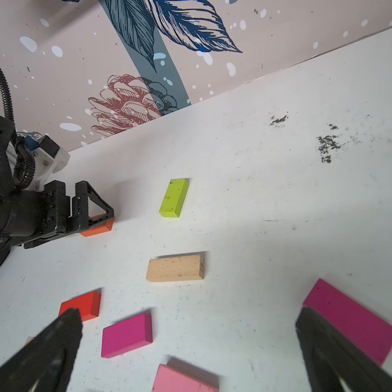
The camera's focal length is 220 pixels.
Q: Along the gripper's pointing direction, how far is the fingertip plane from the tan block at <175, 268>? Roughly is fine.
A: I'd say 14 centimeters.
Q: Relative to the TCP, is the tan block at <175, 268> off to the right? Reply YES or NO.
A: NO
